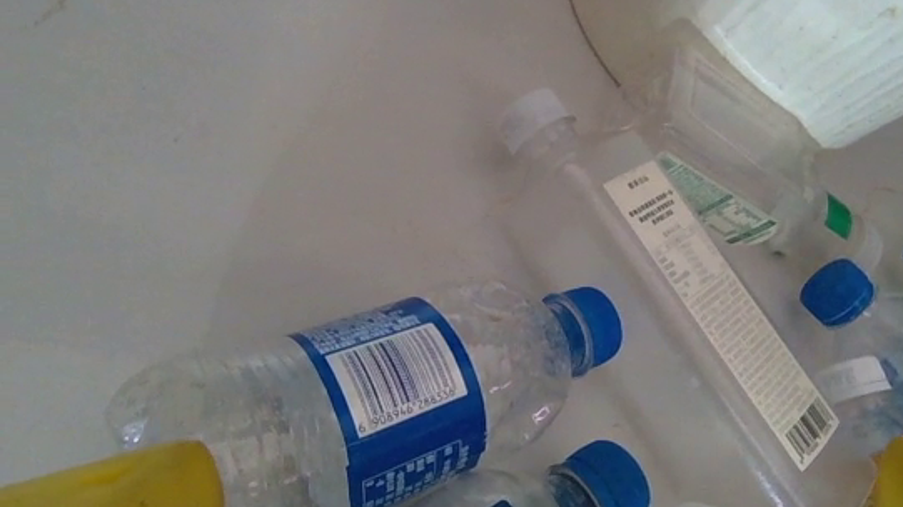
Question: To drag a selection box from the center of the blue cap at <837, 296> to the center of the blue-labelled bottle at <892, 384> in top-origin pixel coordinates, would the y displacement be positive or negative?
Answer: Positive

Question: A curtain is lowered over the photo from its top edge. Which of the blue-capped bottle at <327, 422> or the blue cap at <837, 296> gets covered first?
Answer: The blue cap

Question: Suppose the planner mirrors the frame horizontally. Which side, left or right, holds the blue cap at <837, 296>?
Answer: Left

Question: To tow the blue-capped bottle at <327, 422> over to the blue-labelled bottle at <892, 384>, which way should the robot drag it, right or left?
Answer: Right

Question: If you trim the photo inward from its right edge, which gets cut off first, the blue-capped bottle at <327, 422> or the blue-labelled bottle at <892, 384>?
Answer: The blue-labelled bottle

